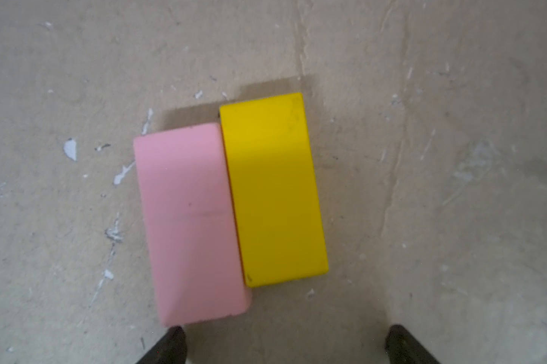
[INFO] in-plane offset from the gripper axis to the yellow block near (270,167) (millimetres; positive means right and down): -4, -57
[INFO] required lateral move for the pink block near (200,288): left
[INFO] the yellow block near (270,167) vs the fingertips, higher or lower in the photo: higher
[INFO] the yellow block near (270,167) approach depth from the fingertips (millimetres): 19
